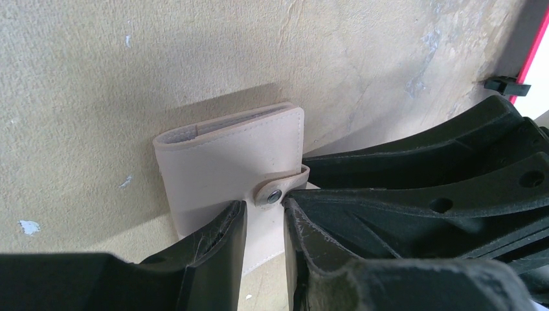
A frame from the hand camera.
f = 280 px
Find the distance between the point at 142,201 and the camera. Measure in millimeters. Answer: 131
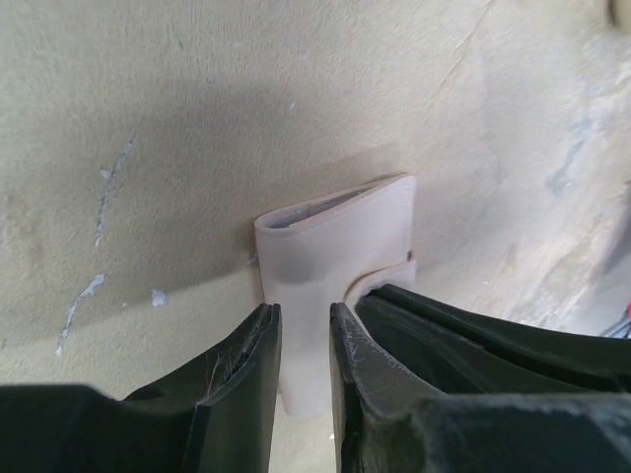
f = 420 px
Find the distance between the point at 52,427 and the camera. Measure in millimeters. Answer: 31
